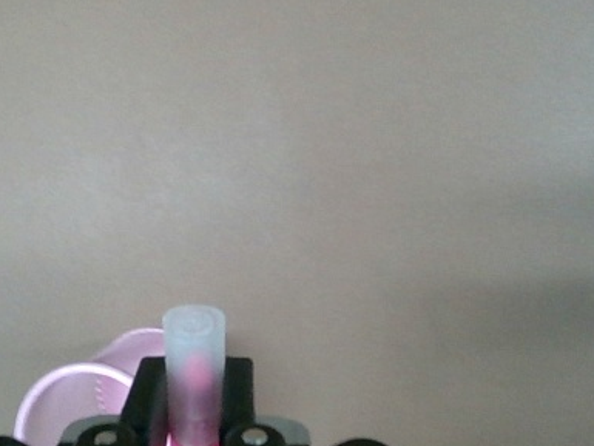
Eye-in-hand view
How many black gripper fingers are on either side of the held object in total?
There are two black gripper fingers.
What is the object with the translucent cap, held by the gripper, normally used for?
Writing or drawing
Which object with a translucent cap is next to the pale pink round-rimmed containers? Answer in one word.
Marker
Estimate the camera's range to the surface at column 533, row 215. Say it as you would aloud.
thirty-seven centimetres
